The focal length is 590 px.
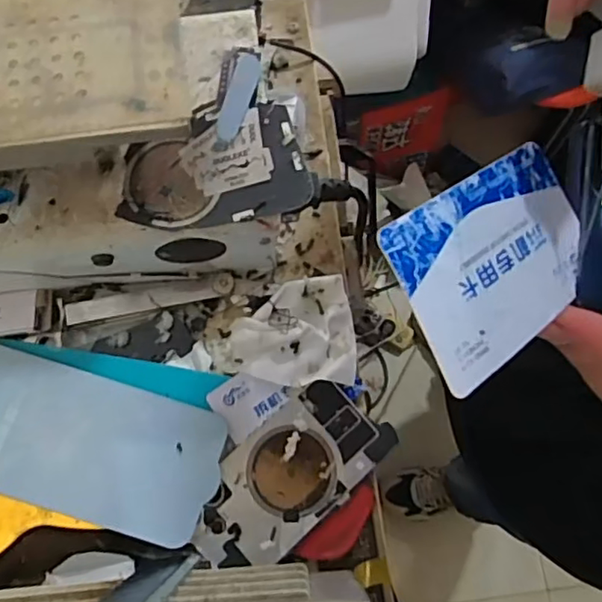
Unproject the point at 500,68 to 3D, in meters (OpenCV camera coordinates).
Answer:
(0.376, -0.438, 1.112)

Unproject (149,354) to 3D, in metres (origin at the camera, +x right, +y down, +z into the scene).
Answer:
(-0.095, 0.034, 0.372)

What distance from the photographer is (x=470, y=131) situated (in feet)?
4.97

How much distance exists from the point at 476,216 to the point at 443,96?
1.11 meters

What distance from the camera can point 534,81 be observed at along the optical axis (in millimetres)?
1118

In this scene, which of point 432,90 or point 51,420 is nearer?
point 51,420

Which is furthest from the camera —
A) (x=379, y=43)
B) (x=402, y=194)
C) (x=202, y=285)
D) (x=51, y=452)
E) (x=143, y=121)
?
(x=402, y=194)

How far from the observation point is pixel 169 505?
32.9 centimetres

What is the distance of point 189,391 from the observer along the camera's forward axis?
35.6cm

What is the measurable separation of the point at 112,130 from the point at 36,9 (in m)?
0.07

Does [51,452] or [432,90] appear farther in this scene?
[432,90]

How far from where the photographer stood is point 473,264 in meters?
0.18

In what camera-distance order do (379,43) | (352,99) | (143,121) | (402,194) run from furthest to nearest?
(402,194) > (352,99) > (379,43) > (143,121)

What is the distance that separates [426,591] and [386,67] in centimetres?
110.1

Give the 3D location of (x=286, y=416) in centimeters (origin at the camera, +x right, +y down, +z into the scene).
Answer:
(-0.9, 7.1, 36.2)

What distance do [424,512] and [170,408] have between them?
1101 millimetres

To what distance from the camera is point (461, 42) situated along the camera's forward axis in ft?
3.63

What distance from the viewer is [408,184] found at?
129.4 centimetres

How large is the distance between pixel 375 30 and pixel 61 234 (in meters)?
0.81

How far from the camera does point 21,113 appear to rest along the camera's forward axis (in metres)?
0.27

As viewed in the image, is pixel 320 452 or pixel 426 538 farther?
pixel 426 538

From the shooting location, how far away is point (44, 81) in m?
0.27

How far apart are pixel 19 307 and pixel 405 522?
1141mm
